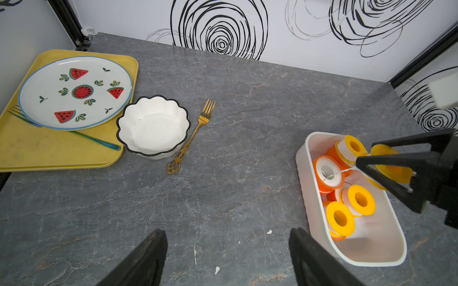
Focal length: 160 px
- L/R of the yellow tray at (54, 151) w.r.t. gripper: left
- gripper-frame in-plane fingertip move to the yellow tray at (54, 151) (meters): left by 0.33, then down by 0.06
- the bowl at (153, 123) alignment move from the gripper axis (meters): left by 0.17, then down by 0.04
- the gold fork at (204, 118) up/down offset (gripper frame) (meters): down by 0.04
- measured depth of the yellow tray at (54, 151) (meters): 0.31
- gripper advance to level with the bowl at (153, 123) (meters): 0.29
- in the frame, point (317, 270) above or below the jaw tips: below
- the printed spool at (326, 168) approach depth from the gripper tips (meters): 0.23
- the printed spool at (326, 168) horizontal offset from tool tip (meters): right by 0.22
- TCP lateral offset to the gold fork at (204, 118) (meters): left by 0.06
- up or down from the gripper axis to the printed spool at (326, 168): down
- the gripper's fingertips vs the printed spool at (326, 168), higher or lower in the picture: lower
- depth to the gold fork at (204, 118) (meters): 0.41
